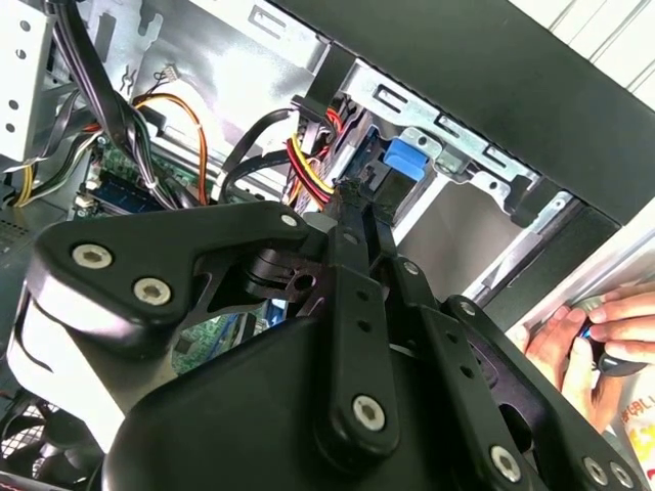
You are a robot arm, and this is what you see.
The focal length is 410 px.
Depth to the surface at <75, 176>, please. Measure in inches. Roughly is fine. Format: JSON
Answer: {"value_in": 13}
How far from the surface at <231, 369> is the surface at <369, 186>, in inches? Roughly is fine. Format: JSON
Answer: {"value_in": 5}
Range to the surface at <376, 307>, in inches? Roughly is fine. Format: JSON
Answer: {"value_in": 4}
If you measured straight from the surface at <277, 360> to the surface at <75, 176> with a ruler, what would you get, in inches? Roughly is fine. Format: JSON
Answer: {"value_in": 13}
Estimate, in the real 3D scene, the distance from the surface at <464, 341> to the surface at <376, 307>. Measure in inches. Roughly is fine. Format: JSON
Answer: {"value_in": 1}
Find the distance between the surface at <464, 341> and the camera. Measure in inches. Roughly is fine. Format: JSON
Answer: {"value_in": 4}
